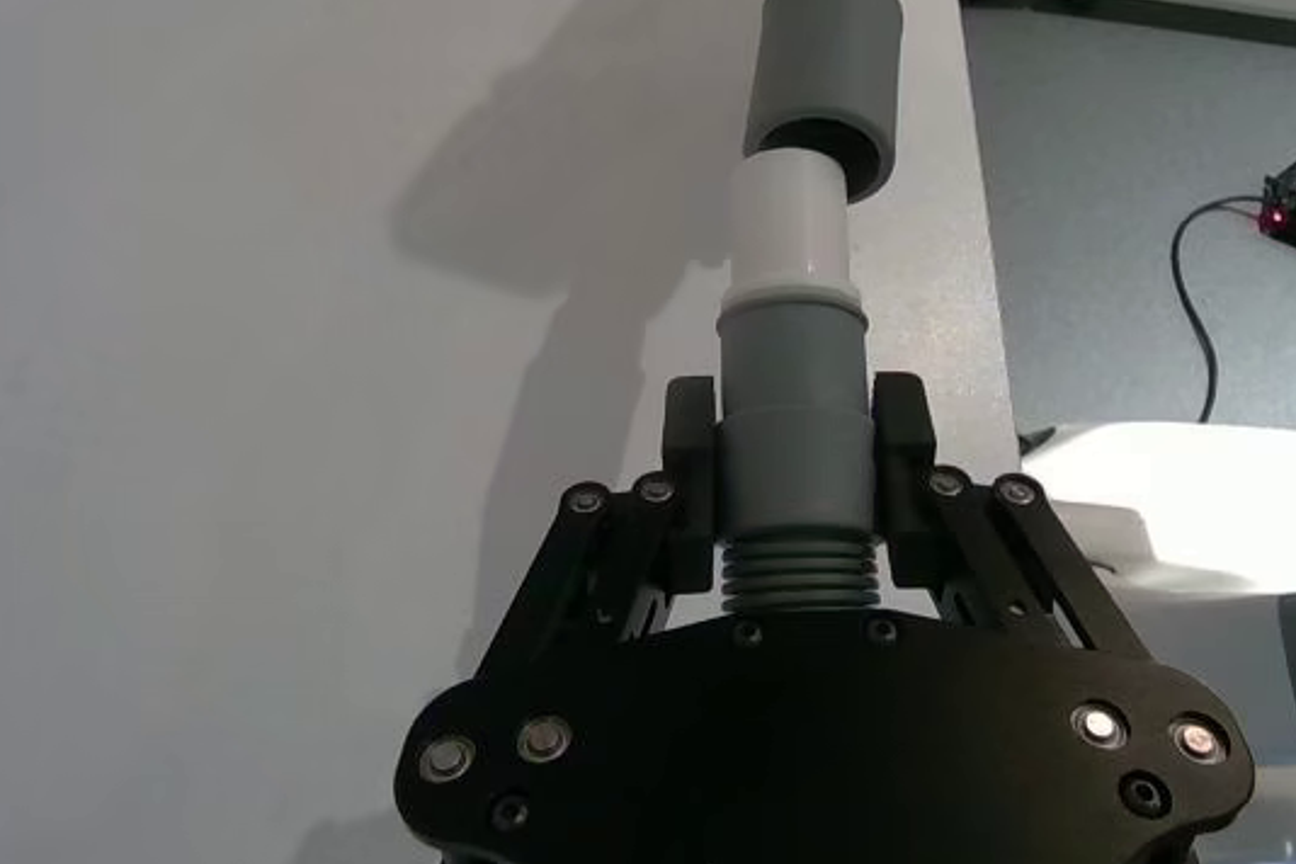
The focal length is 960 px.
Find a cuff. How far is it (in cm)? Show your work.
Position in the image: (828, 78)
Edges: (758, 55), (900, 77)
Size in the image = sqrt((900 - 758)**2 + (77 - 55)**2) = 144 px
Real size ~ 2.8 cm
Distance from the camera = focal length * real size / size in the image = 960 * 2.8 / 144 = 18.7 cm
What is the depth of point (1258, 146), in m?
1.33
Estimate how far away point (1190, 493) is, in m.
0.79
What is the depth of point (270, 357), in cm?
23.7
